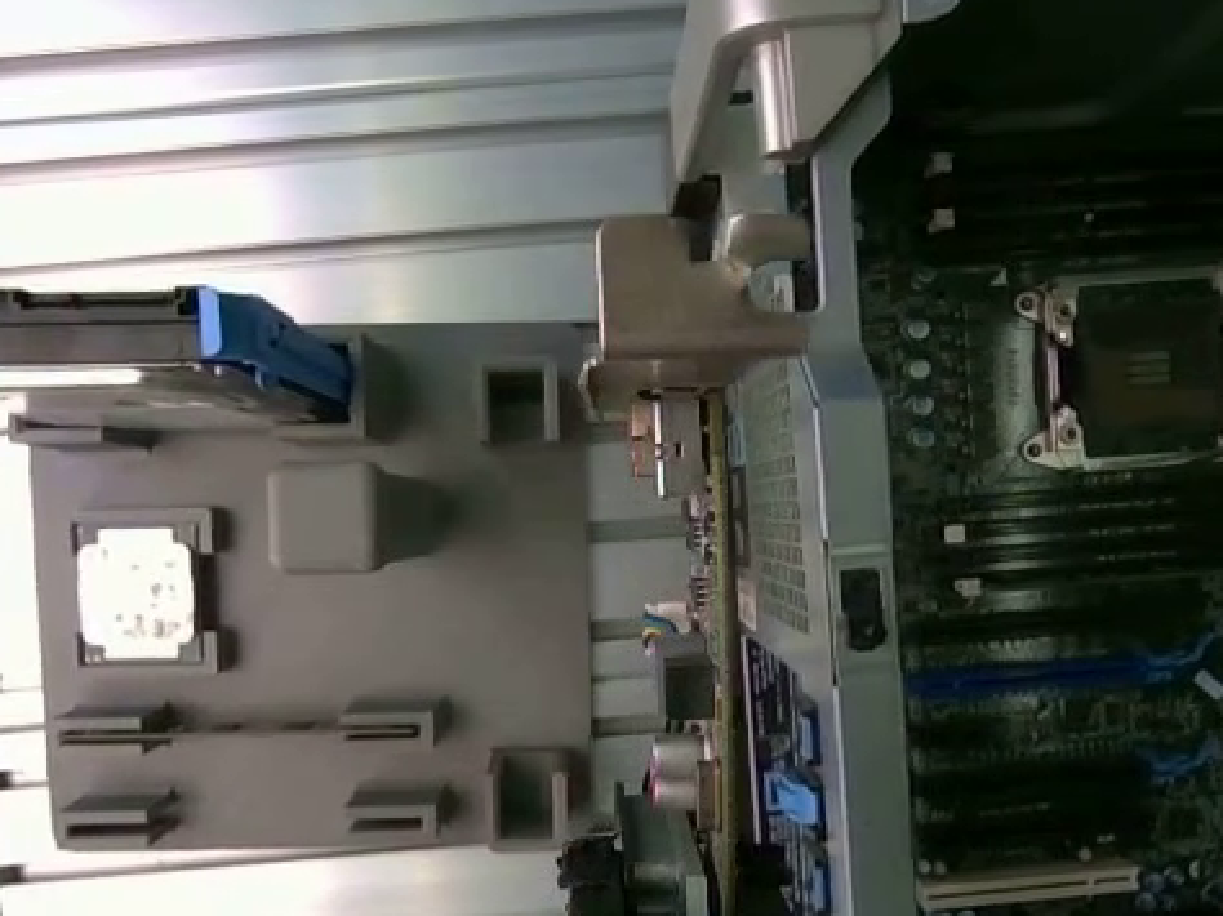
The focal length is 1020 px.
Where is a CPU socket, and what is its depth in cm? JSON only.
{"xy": [1149, 352], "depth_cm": 38.8}
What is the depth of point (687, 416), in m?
0.140
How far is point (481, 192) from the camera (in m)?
0.398
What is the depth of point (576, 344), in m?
0.400
